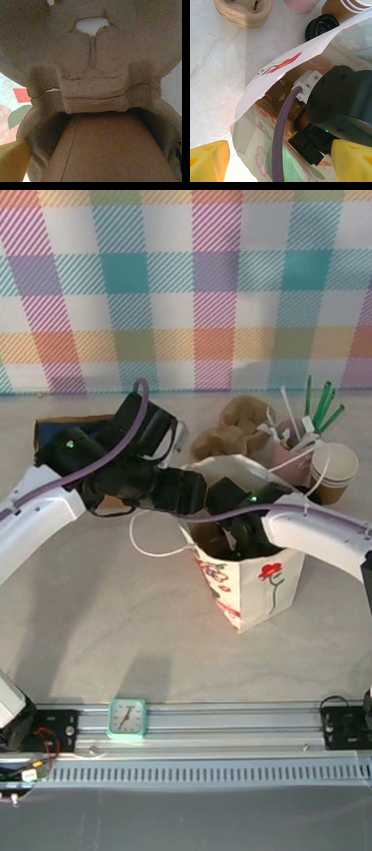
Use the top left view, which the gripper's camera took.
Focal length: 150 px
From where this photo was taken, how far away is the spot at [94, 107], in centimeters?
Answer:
Maybe 8.4cm.
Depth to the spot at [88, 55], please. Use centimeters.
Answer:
Depth: 8.7cm.
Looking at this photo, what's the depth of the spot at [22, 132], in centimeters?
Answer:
About 9.7cm from the camera.
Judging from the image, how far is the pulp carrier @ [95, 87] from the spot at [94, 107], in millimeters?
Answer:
12mm or so.
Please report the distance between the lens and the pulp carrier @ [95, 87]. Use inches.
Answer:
I'd estimate 3.2in.
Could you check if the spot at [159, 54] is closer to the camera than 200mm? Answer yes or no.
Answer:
yes
